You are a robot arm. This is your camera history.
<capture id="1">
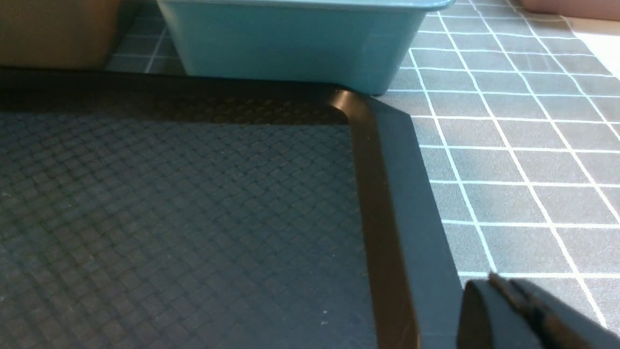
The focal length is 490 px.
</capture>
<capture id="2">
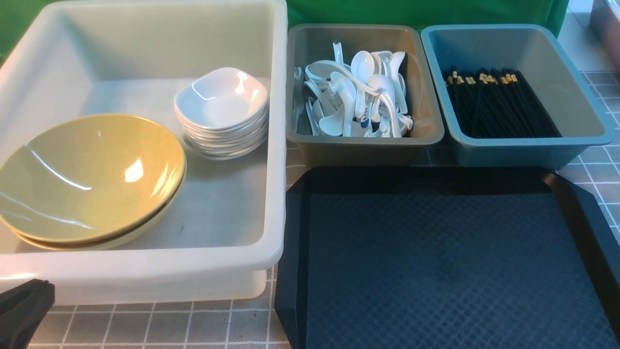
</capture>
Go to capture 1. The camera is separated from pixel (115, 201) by 12.0 inches.
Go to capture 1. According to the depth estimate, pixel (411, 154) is 12.1 inches from the camera.
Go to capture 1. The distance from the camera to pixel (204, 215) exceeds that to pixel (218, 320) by 2.2 inches.
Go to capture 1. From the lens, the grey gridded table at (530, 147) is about 14.9 inches away.
